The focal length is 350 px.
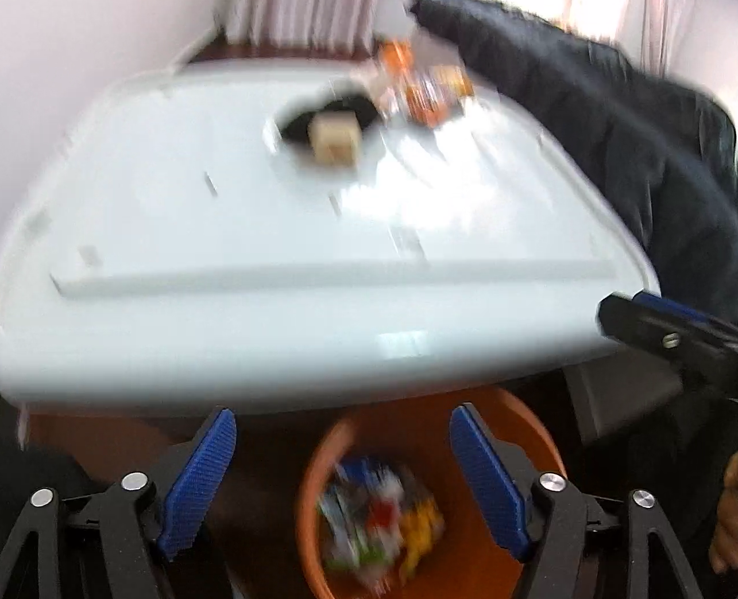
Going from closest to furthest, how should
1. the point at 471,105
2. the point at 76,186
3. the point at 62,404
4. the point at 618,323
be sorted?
the point at 618,323
the point at 62,404
the point at 76,186
the point at 471,105

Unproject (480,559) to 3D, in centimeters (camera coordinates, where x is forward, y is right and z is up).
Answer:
(30.6, 13.2, -28.8)

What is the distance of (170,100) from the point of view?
1.084 feet

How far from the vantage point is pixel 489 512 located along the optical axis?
7.6 centimetres

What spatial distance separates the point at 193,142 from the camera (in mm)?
284

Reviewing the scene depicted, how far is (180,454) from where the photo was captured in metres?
0.078

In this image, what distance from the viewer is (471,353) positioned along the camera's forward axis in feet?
0.688

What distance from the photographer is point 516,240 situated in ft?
0.944

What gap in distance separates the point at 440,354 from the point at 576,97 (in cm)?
52.7

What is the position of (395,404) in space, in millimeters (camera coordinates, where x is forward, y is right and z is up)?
(305, 24, -93)

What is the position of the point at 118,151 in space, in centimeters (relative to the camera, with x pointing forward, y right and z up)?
(26.0, -24.1, 15.2)

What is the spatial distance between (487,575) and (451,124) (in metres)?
0.530

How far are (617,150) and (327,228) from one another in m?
0.435

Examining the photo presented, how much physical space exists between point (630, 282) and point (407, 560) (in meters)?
0.422

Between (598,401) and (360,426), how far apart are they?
1.335ft

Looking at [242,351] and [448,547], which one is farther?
[448,547]

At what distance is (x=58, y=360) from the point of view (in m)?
0.139

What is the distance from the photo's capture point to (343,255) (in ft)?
0.760

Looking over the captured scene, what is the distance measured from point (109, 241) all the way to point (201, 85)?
0.973ft

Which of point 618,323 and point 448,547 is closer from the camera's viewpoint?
point 618,323

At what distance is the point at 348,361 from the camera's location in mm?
187

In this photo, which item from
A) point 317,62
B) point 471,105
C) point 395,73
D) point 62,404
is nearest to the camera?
point 62,404

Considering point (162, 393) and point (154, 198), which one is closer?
point (162, 393)
